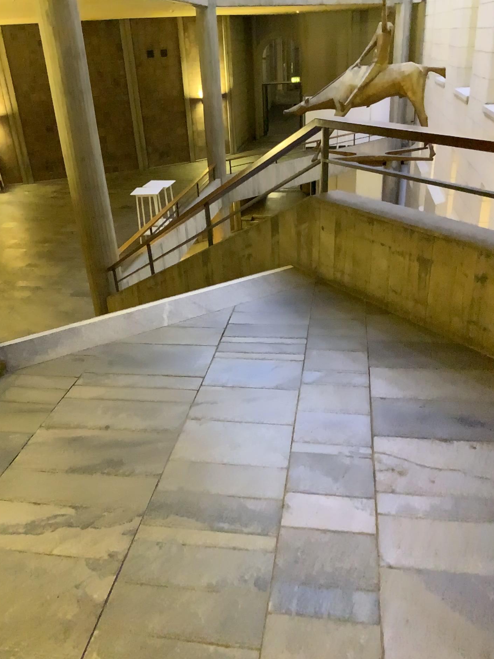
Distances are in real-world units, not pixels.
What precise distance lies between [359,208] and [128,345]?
1499 millimetres

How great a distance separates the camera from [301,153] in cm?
370

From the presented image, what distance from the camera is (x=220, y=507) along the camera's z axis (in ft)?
6.15

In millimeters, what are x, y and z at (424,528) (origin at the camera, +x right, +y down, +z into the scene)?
(553, 618, 1743)

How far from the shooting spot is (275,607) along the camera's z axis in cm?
153

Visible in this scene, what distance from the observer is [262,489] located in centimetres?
194

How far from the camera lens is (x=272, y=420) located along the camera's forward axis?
228 centimetres

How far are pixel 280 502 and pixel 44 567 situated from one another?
76cm

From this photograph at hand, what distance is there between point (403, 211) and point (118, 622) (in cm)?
234

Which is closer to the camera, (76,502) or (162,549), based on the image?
(162,549)

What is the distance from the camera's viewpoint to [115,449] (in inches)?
85.3

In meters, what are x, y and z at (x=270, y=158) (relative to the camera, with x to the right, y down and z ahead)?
(0.17, -1.24, 4.04)

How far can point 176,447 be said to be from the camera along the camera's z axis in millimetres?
2166

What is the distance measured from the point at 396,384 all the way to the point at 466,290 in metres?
0.60

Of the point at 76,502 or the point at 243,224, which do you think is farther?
the point at 243,224

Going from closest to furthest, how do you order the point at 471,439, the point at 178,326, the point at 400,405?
the point at 471,439
the point at 400,405
the point at 178,326

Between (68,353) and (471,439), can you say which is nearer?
(471,439)

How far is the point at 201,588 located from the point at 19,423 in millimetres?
1179

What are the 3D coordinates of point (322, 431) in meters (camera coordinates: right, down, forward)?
(0.30, 0.40, 2.20)

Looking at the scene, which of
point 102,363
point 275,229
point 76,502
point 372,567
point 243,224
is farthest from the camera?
point 243,224

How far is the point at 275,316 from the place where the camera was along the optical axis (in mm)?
3152

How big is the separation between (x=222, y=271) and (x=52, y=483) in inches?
116

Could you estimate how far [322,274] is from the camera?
3.55 meters
